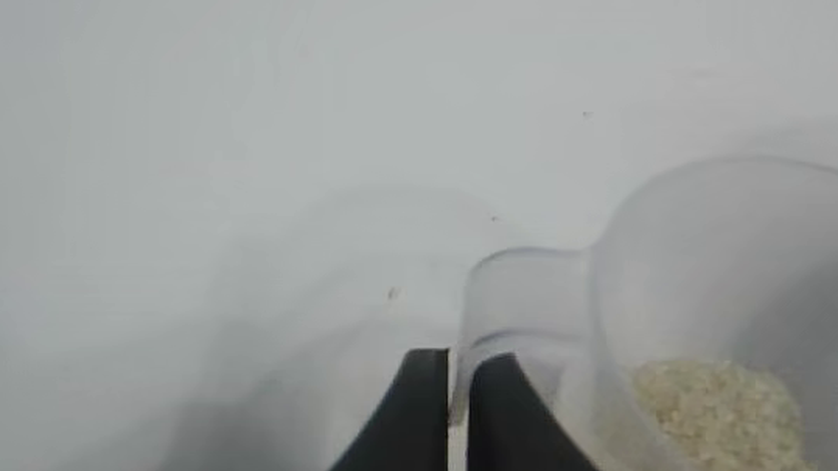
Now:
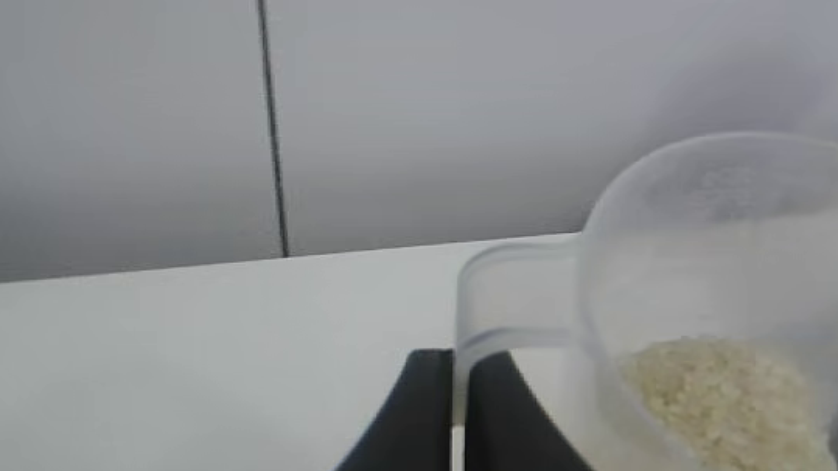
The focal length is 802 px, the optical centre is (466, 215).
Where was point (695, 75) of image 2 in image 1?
out of view
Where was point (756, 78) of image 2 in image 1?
out of view
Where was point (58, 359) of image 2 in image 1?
out of view
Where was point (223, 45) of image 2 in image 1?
out of view
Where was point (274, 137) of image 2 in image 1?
out of view
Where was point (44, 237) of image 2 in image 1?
out of view
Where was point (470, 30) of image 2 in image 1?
out of view
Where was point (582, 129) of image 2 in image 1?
out of view
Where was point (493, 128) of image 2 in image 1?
out of view
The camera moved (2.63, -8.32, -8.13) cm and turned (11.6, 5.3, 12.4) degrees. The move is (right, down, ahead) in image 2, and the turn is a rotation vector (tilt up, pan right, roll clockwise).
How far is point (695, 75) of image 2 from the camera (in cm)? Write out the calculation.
Match in image 1: out of view, so can't triangulate
Depth ~ 50.5 cm
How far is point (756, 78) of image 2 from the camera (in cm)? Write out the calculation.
Match in image 1: out of view, so can't triangulate
Depth ~ 51.2 cm
